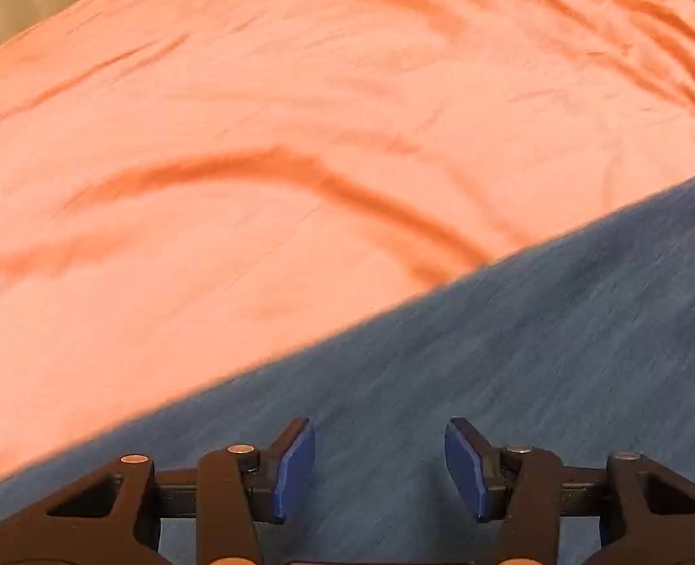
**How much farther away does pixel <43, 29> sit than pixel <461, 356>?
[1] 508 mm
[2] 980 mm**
[1]

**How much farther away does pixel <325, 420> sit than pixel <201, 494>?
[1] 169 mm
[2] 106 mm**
[2]

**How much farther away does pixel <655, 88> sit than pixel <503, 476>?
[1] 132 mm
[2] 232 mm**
[2]

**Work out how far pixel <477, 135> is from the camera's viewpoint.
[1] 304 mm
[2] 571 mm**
[1]

